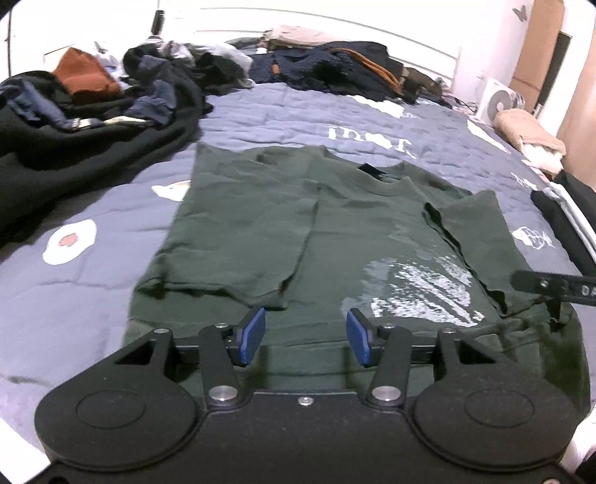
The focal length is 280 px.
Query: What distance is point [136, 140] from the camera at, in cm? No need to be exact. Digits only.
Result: 31
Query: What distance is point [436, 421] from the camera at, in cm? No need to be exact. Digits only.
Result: 5
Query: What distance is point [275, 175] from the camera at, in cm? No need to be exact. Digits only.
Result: 33
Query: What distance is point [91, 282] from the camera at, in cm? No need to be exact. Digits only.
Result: 20
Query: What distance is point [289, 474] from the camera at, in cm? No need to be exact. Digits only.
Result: 4
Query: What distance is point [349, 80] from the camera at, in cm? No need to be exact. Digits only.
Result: 80
